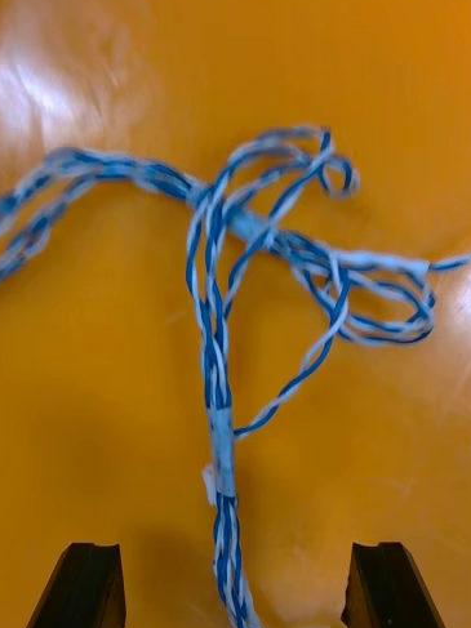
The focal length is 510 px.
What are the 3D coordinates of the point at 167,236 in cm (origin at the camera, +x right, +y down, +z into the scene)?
(-1.5, -1.7, 11.5)

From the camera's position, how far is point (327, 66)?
0.364 feet

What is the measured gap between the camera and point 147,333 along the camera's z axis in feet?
0.383

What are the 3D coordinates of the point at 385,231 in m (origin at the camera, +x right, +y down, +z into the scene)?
(0.034, -0.019, 0.115)

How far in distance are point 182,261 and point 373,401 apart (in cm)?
5.5

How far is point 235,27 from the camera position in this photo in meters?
0.110

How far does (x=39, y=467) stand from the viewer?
4.72 inches

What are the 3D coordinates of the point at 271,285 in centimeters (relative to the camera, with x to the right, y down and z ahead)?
(0.8, -0.6, 11.6)

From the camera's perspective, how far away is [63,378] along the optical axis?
0.118 meters

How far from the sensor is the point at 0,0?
0.108m

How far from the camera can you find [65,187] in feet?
0.371

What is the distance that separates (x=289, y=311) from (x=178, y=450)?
4.2cm

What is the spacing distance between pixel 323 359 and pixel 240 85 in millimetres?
64

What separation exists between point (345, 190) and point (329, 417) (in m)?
0.052

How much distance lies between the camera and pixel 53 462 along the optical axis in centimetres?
12.0

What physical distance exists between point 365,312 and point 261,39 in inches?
2.55

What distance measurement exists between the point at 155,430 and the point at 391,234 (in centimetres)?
7.1

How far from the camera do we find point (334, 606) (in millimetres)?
125
